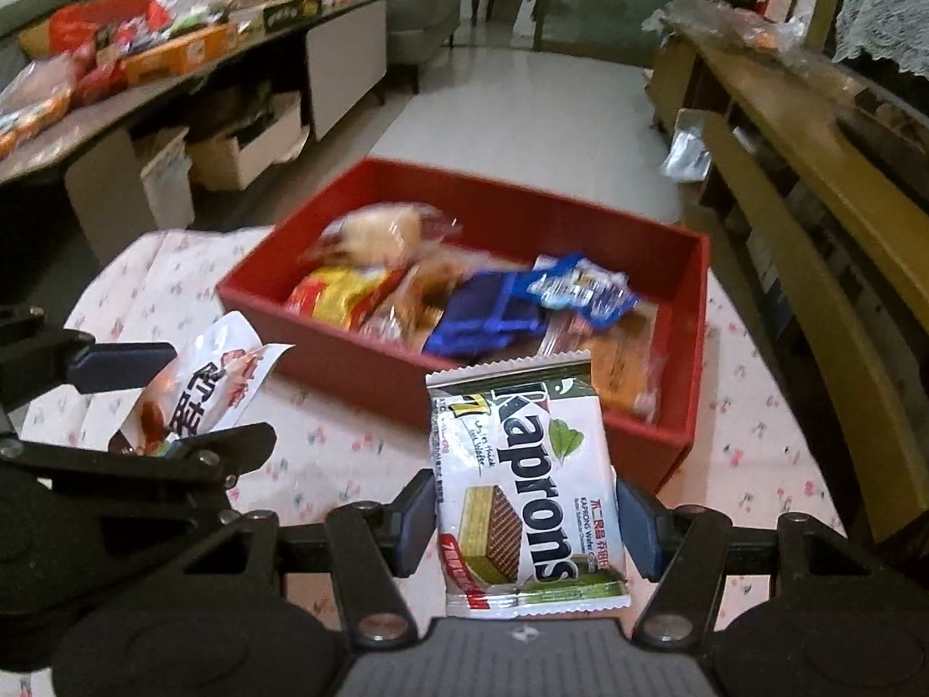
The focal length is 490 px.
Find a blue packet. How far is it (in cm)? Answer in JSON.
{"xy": [576, 284], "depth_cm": 31.0}
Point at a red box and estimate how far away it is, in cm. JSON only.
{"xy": [514, 223], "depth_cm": 36.8}
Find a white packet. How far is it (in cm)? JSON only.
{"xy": [528, 534], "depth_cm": 13.1}
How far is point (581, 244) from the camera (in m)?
0.364
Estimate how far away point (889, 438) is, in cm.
27.0
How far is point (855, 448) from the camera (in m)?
0.307
